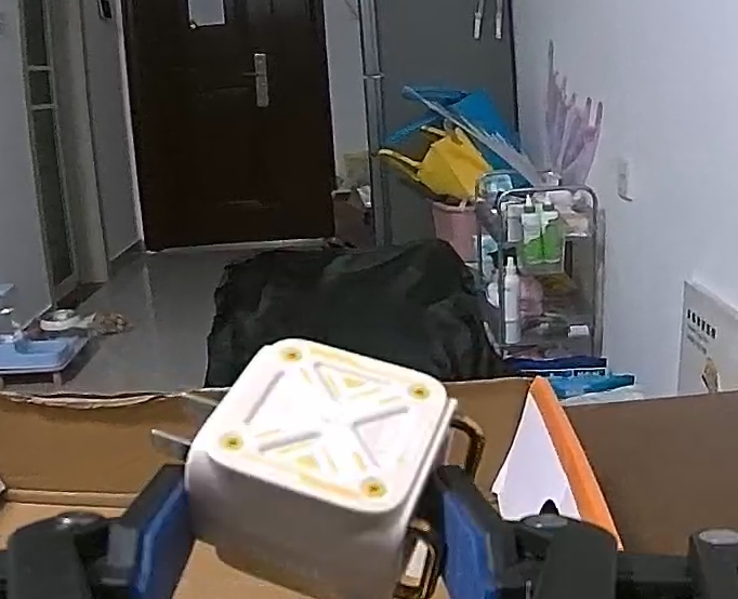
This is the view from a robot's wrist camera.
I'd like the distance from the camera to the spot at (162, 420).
Approx. 0.405 m
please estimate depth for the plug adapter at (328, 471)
Approx. 0.128 m
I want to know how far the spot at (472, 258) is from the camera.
Approx. 2.416 m
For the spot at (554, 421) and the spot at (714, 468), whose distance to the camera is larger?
The spot at (714, 468)
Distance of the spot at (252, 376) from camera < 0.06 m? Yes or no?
No
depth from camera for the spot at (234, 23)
Approx. 4.365 m
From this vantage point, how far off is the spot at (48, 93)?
Approx. 3.508 m
